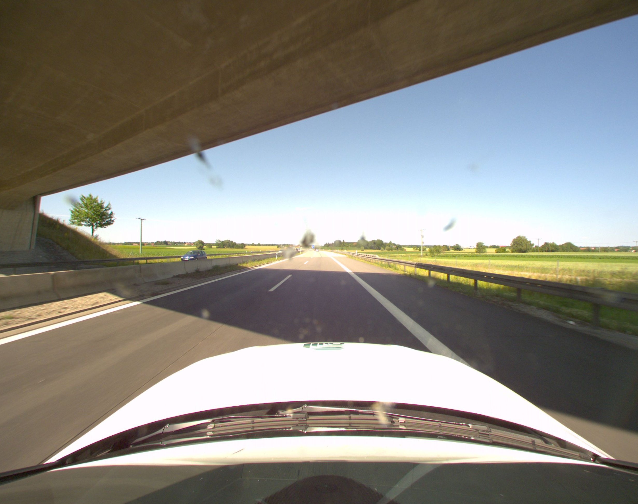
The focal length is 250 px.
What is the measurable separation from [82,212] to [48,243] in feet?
25.3

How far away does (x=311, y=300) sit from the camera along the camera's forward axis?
25.1ft

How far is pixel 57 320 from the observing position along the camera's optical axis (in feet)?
19.6

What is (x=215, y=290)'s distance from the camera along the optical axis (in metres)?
9.85

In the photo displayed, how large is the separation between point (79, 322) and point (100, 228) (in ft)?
127

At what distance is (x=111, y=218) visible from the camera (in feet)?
117

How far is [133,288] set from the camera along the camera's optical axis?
32.5 ft

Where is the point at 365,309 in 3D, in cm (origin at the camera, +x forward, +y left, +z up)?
(642, -120, -142)

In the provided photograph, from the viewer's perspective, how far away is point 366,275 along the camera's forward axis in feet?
47.2

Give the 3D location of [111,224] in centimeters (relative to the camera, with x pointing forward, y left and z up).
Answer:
(3531, 2885, 379)

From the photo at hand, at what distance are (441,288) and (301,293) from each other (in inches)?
204

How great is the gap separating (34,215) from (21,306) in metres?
26.5

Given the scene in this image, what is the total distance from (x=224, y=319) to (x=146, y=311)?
245 centimetres

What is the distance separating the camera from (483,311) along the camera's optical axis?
19.4ft

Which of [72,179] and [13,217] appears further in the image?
[13,217]

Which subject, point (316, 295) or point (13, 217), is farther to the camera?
point (13, 217)

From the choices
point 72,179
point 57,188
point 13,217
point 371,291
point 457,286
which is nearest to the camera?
point 371,291

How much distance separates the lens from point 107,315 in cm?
631

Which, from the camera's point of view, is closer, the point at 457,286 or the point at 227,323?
the point at 227,323

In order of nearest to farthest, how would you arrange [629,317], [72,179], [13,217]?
[629,317]
[72,179]
[13,217]

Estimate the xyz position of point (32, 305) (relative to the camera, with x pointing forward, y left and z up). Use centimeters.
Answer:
(683, 764, -140)

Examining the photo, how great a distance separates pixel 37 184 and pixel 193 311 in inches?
725

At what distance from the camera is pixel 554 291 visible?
558 cm
